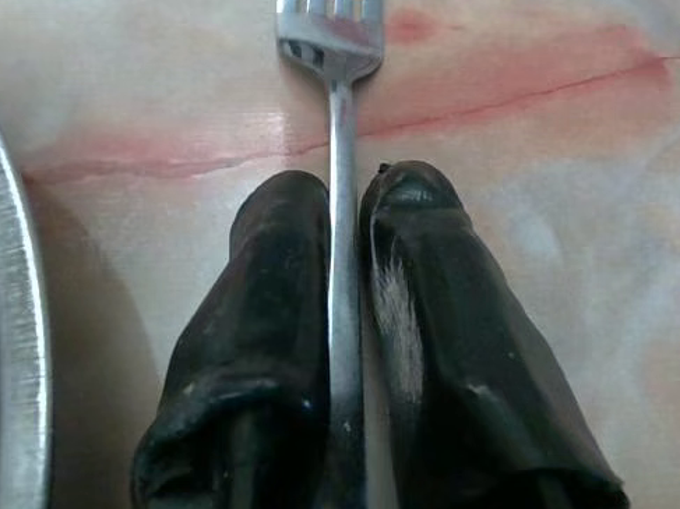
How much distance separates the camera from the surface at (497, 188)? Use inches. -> 4.4 inches
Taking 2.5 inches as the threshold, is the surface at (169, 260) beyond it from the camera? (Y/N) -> Y
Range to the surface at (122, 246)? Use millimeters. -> 97 millimeters
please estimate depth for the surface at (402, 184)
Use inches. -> 3.6 inches
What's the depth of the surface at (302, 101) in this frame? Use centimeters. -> 11.4 centimeters
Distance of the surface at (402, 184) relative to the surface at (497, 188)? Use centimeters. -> 2.7 centimeters
